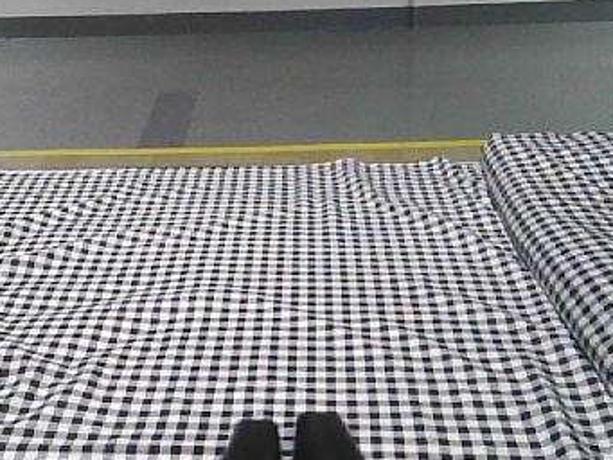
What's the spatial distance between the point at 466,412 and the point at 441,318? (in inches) Approximately 7.0 in
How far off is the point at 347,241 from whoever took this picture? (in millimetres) Approximately 1226 mm
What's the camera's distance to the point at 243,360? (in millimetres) Approximately 964 mm
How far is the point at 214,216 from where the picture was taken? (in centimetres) Approximately 132.1 cm
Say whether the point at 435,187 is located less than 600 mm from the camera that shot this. No
